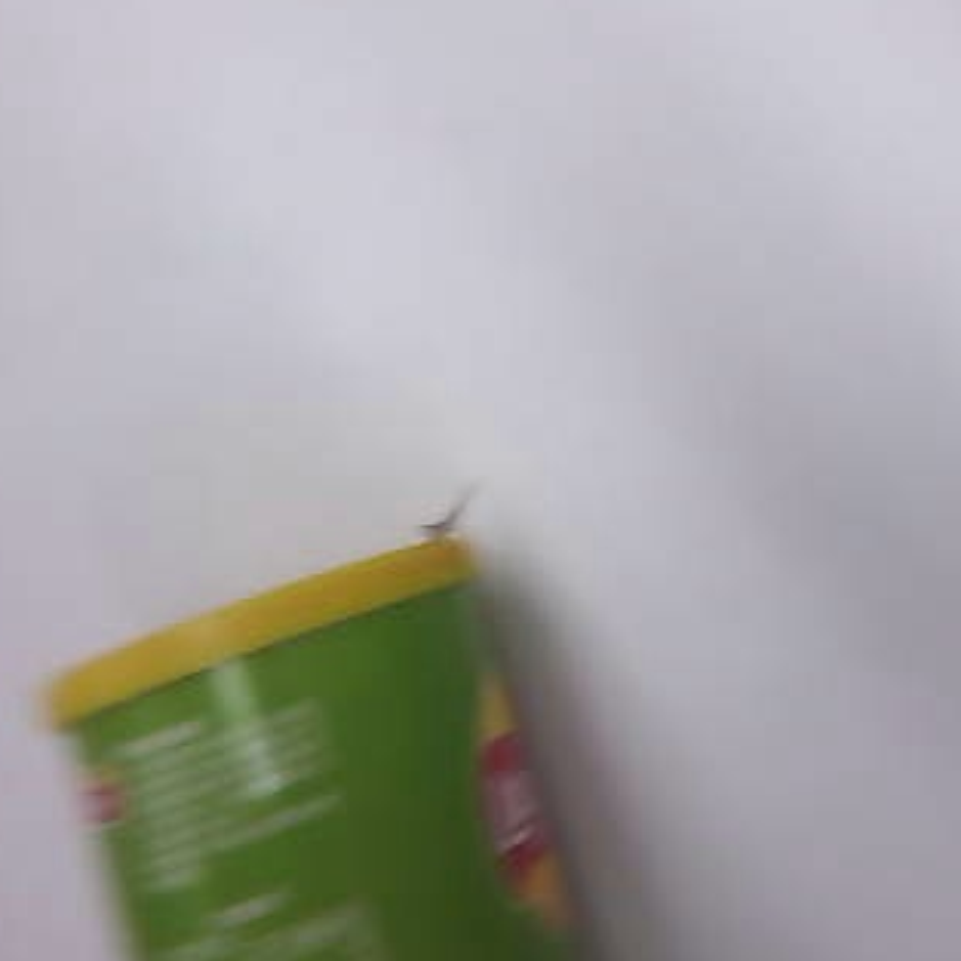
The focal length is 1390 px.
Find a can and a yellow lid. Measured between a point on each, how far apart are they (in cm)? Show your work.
Can: at (308, 799), depth: about 19.2 cm
Yellow lid: at (369, 584), depth: about 21.1 cm
Offset in the image plane: about 2.6 cm
Depth offset = 21.1 - 19.2 = 1.9 cm
Distance = sqrt(offset in the image plane^2 + depth offset^2) = sqrt(2.6^2 + 1.9^2) = 3.2 cm
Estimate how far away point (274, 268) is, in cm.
28.8
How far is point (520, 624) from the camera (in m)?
0.26
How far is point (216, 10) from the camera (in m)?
0.30
